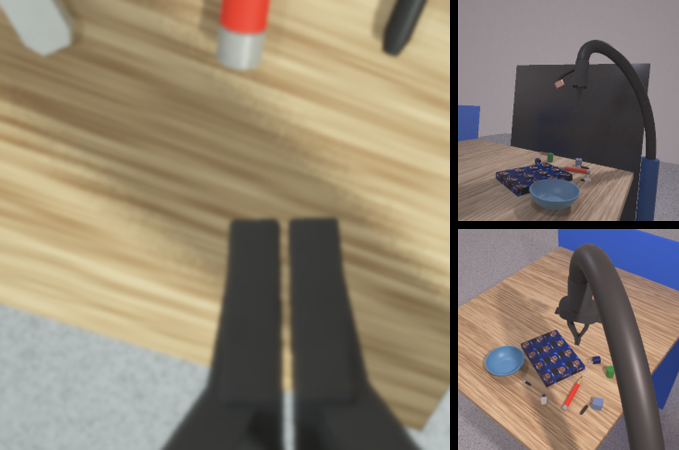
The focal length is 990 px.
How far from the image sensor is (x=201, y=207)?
1.316 feet

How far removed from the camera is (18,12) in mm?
352

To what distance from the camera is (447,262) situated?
407 mm

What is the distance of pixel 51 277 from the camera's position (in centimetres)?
42.6

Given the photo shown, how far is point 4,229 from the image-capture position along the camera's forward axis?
0.414m

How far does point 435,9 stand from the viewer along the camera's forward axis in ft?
1.139
